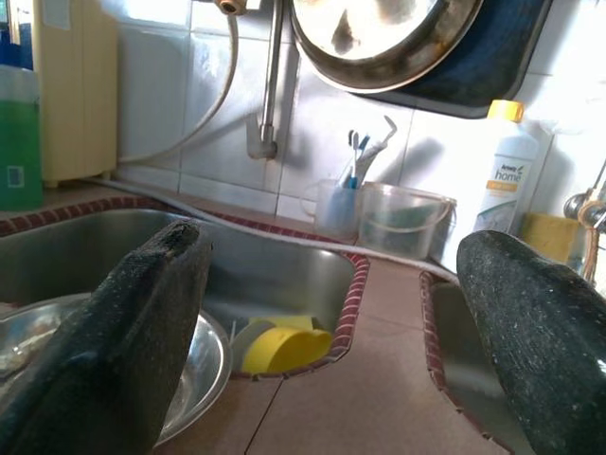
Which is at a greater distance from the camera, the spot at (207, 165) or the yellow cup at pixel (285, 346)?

Probably the spot at (207, 165).

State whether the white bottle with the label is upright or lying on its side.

upright

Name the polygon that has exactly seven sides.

heptagon

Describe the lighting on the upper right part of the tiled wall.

very bright, overexposed

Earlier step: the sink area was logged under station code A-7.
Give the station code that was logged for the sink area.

The sink area was logged under station code A-7.

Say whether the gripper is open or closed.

open

